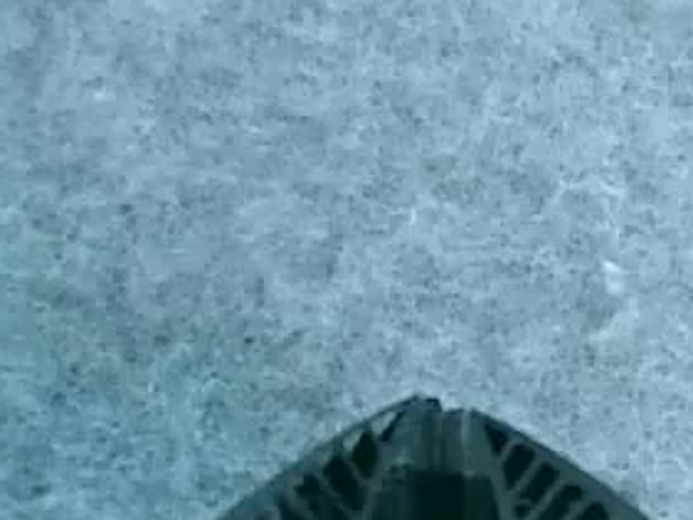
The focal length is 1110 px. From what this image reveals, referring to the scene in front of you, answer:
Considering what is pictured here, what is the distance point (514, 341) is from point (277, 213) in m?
0.04

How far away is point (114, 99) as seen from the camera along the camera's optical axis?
0.17 m

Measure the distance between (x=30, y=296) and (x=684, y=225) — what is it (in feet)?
0.31

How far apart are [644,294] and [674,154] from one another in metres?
0.02

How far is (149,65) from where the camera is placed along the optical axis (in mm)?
168

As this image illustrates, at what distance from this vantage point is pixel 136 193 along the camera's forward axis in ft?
0.54

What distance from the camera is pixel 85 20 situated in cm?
17.0

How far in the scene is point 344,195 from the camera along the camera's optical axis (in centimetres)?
16.3

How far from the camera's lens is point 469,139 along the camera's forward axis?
0.17m

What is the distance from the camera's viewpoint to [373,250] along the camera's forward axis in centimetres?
16.1

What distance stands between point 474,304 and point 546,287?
0.036 feet

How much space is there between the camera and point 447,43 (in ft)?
0.56

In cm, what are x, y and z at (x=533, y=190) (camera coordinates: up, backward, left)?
(1.0, -16.4, -2.8)

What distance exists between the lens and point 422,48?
0.17m

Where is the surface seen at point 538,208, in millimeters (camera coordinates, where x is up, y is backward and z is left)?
(8, -163, -28)

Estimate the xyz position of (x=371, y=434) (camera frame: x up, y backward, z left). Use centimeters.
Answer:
(-1.8, -11.8, -0.3)

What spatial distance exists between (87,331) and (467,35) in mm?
70
